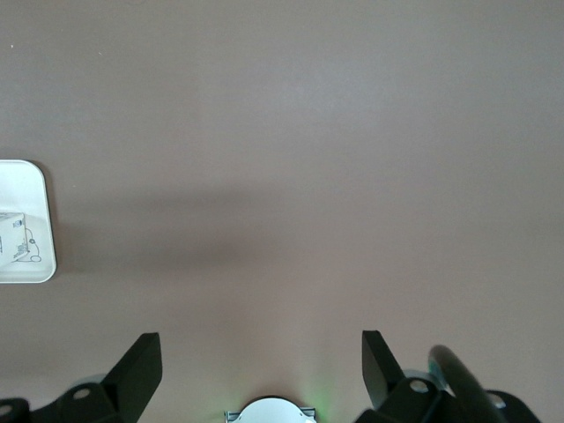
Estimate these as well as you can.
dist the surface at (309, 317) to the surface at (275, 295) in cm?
8.2 centimetres

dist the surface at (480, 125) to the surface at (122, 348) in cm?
78.4 centimetres

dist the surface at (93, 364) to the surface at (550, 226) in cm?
92.1 centimetres

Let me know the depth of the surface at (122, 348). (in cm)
66.2 centimetres

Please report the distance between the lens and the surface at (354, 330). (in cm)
67.1 centimetres

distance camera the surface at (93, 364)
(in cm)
66.8 centimetres

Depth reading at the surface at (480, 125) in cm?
59.1 centimetres

